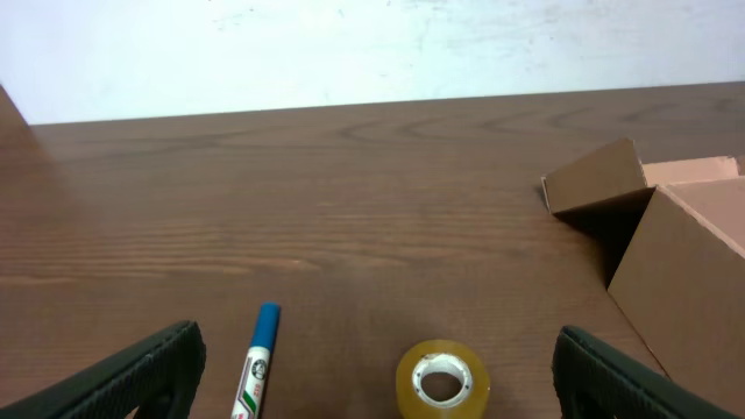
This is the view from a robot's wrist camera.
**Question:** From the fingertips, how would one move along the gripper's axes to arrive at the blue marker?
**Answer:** 7.8 cm left, 12.9 cm down, 8.9 cm forward

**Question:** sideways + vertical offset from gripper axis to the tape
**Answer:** 3.9 cm right, 11.5 cm down

